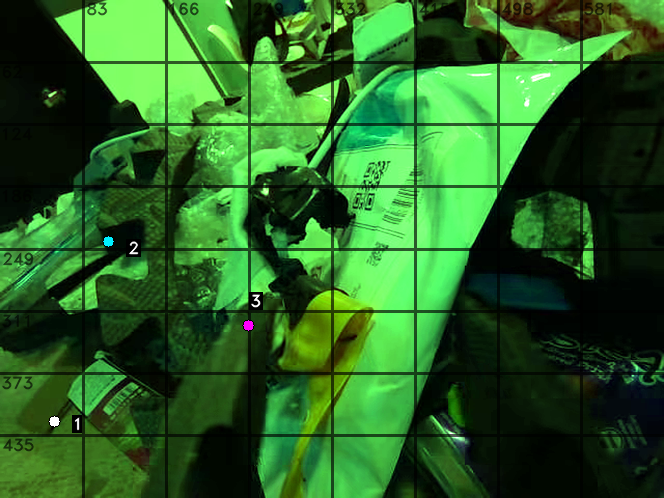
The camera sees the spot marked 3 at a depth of 8.8 cm.
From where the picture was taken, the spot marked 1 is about 27.4 cm away.
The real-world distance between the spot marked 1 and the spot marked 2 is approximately 13.0 cm.
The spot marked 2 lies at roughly 24.8 cm from the camera.
